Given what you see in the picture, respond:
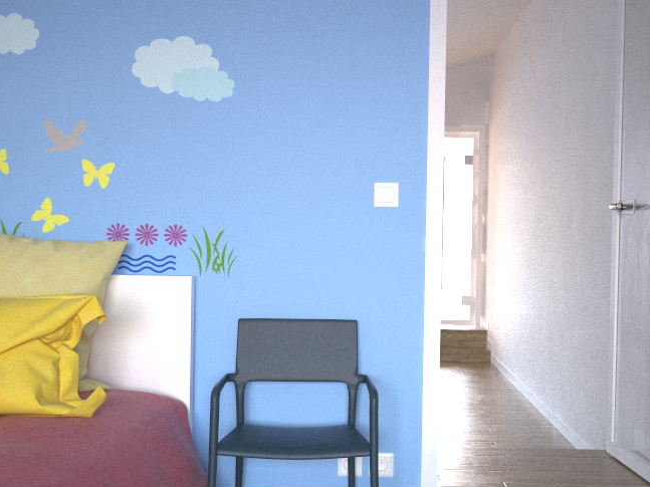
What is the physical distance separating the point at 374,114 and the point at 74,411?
1346mm

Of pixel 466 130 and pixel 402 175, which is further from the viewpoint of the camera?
pixel 466 130

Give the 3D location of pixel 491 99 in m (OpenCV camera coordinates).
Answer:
(1.73, -1.49, 9.17)

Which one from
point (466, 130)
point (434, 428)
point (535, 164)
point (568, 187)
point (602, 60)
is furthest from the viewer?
point (466, 130)

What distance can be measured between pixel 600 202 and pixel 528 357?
2.29 metres

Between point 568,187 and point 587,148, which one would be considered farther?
point 568,187

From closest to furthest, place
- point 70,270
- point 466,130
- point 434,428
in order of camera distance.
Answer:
point 70,270 → point 434,428 → point 466,130

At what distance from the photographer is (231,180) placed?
298 cm

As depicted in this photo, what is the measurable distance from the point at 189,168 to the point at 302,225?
42 centimetres

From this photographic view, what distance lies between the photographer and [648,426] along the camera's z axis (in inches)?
136

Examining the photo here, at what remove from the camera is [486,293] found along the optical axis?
9261 mm

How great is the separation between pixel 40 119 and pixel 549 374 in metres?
4.13

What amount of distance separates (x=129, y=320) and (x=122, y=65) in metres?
0.85

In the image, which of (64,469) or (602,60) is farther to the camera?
(602,60)

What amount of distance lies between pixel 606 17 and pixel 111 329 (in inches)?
128

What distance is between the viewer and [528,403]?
260 inches

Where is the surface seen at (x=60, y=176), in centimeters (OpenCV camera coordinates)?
(-88, -22, 301)

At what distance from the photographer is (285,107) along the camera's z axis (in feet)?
9.75

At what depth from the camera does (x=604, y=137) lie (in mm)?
4744

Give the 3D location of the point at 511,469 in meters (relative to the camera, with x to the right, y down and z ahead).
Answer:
(0.77, 0.93, 3.62)

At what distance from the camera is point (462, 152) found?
9.46 m

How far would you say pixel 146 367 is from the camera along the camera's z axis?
2.92m

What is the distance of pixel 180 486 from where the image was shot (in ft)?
8.02
